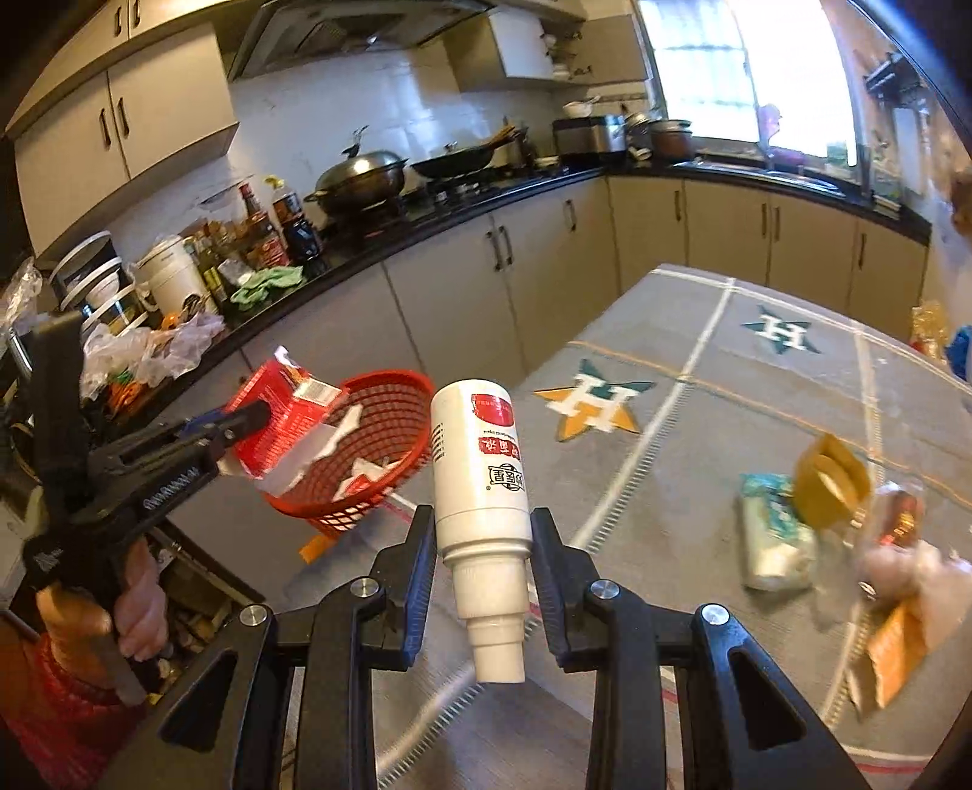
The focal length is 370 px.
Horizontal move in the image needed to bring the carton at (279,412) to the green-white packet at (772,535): right.
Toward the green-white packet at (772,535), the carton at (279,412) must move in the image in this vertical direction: down.
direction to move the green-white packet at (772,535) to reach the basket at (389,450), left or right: left
